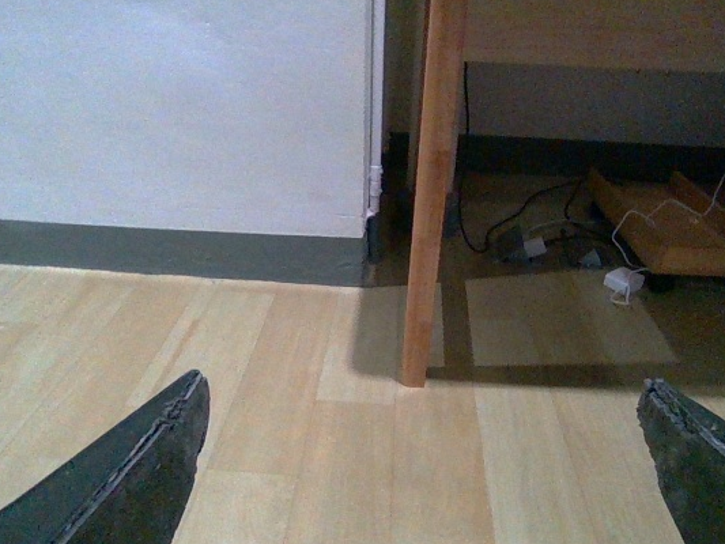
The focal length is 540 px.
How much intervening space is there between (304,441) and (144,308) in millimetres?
444

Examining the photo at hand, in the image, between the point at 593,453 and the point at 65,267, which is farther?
the point at 65,267

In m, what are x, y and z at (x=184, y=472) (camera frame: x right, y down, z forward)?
(-0.030, 0.033, 0.090)

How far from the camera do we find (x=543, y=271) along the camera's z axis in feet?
3.79

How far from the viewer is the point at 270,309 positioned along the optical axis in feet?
3.30

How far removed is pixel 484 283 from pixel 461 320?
146mm

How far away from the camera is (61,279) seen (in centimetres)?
108.2

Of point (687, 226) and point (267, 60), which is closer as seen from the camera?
point (267, 60)

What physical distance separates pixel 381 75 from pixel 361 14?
0.302 feet

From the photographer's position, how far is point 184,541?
61.2 centimetres

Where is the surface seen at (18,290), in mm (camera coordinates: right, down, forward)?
(-662, 35, 1050)

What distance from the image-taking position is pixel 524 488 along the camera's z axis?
67.4 cm

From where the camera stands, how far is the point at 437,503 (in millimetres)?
657

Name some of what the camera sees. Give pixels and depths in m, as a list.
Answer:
- wooden floor (348, 491): 0.674 m

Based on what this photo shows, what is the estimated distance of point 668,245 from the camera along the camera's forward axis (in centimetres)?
105.8

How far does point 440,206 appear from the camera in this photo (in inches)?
26.55

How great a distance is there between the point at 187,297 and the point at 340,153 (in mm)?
410

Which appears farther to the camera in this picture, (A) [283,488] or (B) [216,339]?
(B) [216,339]
